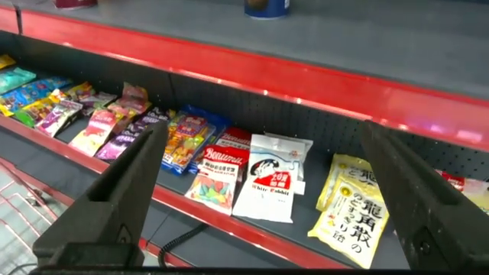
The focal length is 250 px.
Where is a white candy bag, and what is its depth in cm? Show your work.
Position in the image: (265, 198)
Opposite edges: (262, 218), (275, 138)
Span in the image = √((275 − 262)² + (218 − 138)²) = 81 px
Actual span ≈ 20.9 cm
Depth = focal length × actual span / span in the image = 250 × 20.9 / 81 = 64.5 cm
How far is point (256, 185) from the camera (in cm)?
60.4
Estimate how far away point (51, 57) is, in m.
1.019
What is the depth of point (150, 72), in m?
0.824
